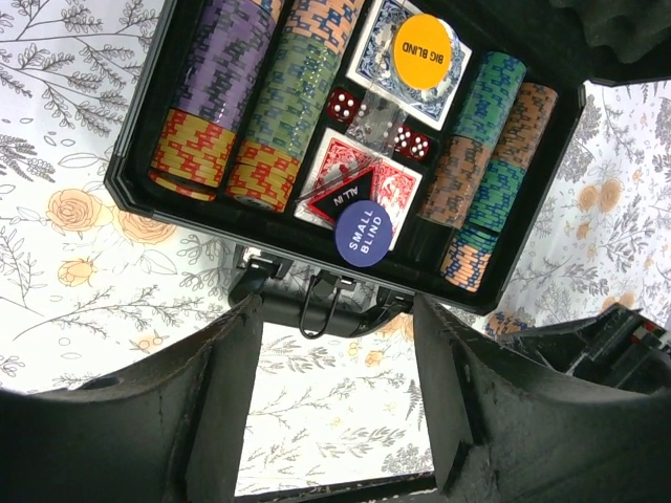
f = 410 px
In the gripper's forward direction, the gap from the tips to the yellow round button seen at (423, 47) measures 20.6 cm.
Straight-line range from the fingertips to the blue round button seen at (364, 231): 15.0 cm.
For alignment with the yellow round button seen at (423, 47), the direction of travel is right.
